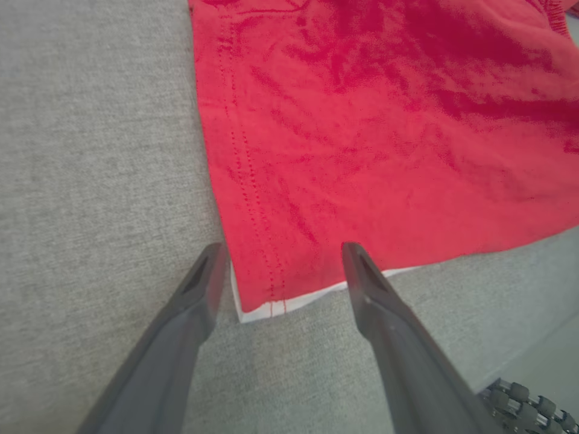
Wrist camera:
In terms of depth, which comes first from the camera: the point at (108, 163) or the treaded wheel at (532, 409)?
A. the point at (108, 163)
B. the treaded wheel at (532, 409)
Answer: A.
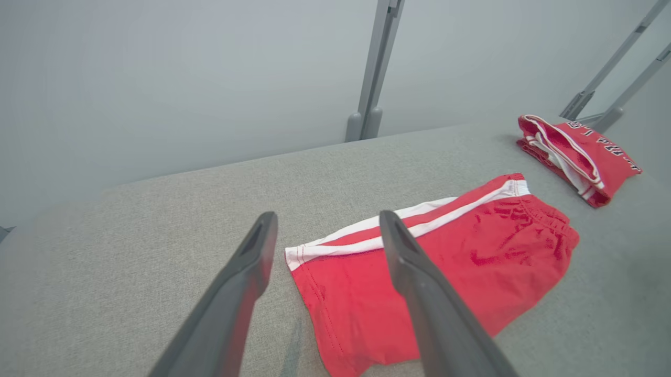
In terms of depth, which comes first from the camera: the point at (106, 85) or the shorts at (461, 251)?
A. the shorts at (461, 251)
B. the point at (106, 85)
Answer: A.
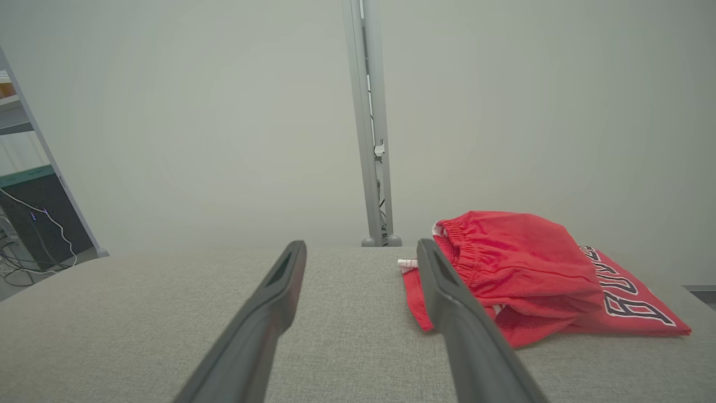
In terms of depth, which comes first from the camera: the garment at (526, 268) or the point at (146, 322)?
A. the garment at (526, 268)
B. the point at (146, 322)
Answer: A.
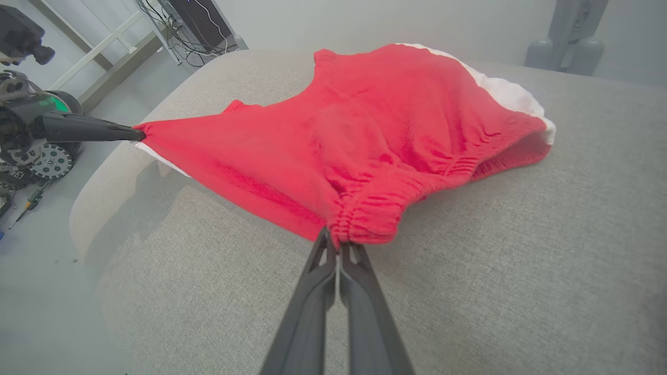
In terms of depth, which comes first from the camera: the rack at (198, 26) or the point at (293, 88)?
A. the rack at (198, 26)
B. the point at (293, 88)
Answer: B.
